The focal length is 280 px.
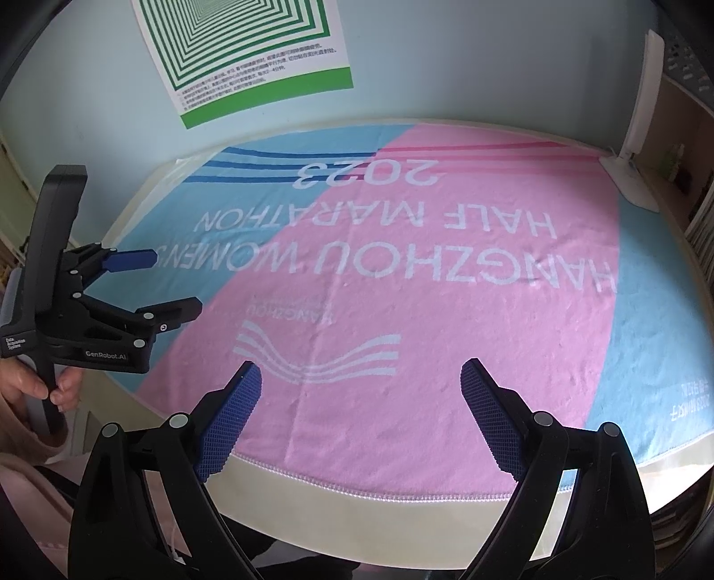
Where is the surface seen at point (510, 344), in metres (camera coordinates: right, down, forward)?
(0.134, 0.048, 0.216)

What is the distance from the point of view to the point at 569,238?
26.4 centimetres

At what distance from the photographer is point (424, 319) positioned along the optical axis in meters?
0.244

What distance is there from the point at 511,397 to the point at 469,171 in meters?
0.362

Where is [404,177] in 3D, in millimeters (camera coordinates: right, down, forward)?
(63, -161, 363)

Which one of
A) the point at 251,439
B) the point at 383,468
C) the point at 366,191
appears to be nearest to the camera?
the point at 383,468

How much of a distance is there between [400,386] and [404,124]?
1.560 feet

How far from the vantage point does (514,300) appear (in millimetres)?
238

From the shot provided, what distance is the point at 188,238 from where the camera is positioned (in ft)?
1.240

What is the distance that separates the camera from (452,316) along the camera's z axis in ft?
0.790

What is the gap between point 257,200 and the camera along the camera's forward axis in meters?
0.392

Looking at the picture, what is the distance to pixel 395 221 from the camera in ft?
1.037

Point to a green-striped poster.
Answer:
[250, 53]

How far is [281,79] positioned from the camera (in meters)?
0.443

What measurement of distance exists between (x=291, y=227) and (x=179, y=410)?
0.857ft

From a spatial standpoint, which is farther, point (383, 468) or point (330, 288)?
point (330, 288)

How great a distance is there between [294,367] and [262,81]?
59.2 centimetres

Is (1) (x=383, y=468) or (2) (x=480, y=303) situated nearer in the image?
(1) (x=383, y=468)
